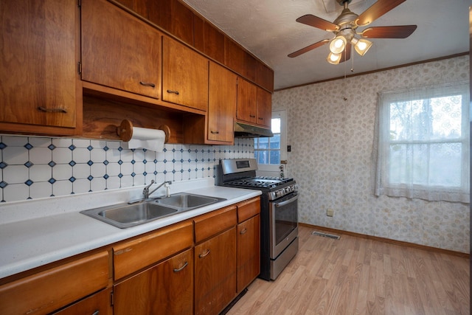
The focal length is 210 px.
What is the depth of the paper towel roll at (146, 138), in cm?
156.8
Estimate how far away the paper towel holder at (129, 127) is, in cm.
147.1
